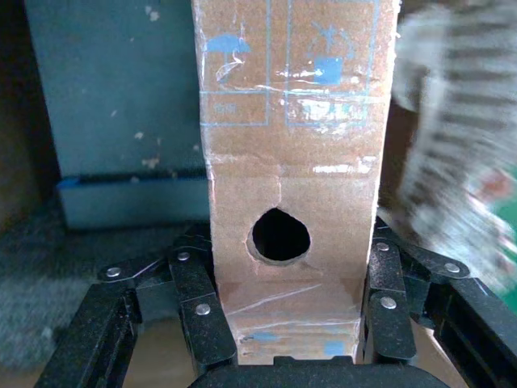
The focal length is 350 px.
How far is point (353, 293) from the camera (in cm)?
11.6
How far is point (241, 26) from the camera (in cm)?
8.7
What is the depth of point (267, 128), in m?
0.10
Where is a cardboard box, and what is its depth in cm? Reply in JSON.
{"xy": [296, 56], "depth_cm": 9.0}
